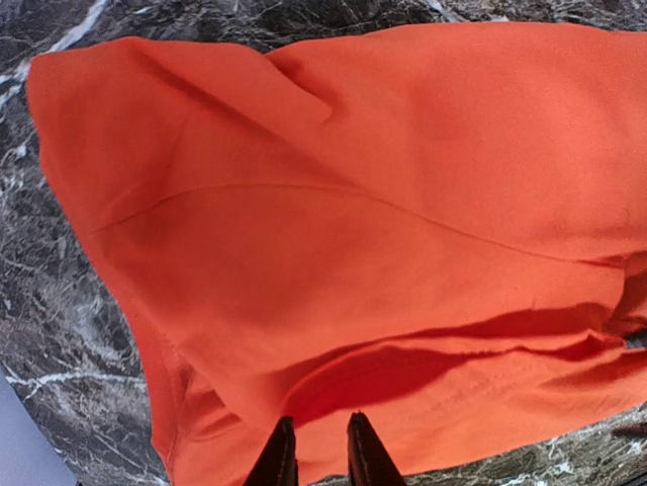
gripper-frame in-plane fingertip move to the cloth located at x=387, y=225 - right 2.2 centimeters; up 4.6 centimeters
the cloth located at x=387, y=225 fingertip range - 6.8 centimeters
